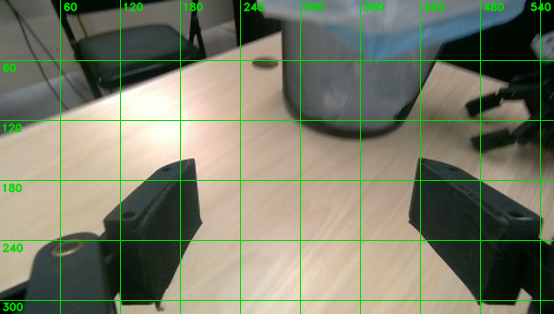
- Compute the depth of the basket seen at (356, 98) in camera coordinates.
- Maybe 33.3 cm.
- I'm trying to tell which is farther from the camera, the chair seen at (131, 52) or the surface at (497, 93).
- It would be the chair seen at (131, 52).
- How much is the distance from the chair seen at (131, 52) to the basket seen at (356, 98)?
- About 102.0 cm.
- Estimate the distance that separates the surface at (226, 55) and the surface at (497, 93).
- Best guess: 43.9 cm.
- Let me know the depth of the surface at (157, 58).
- Close to 104.6 cm.
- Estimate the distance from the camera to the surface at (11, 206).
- The surface at (11, 206) sits about 28.7 cm away.
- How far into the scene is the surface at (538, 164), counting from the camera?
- Somewhere near 34.5 cm.
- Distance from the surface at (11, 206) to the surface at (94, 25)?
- Just about 158.1 cm.
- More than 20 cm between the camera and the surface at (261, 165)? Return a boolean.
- true
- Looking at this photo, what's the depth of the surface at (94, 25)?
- That's 149.2 cm.
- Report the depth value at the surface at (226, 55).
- Around 54.0 cm.
